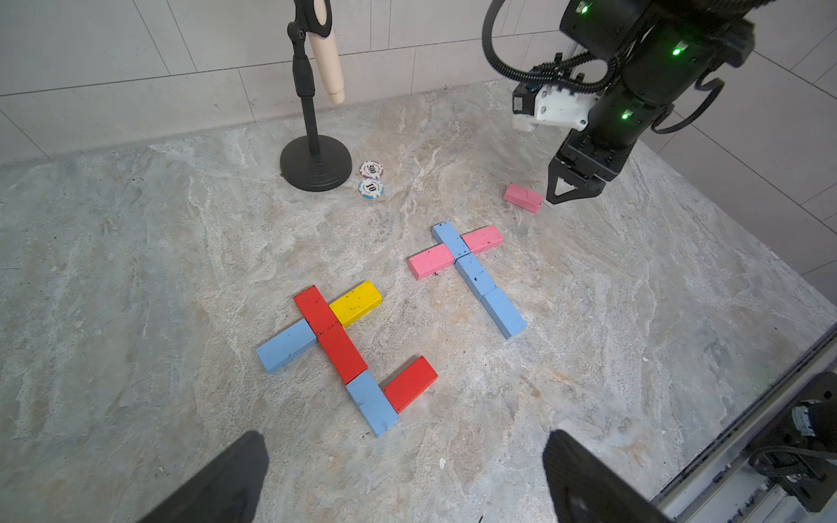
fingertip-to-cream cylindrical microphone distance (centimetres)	43.4
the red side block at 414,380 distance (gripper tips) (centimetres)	24.1
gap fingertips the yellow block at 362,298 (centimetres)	27.9
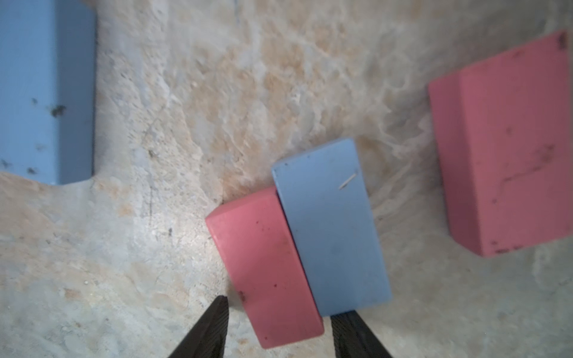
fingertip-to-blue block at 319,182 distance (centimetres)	6.0
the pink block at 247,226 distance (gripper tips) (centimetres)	4.4
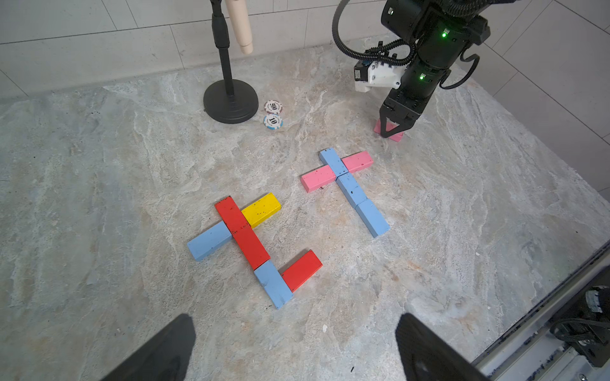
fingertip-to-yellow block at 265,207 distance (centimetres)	26.8
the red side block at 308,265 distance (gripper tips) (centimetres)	23.3
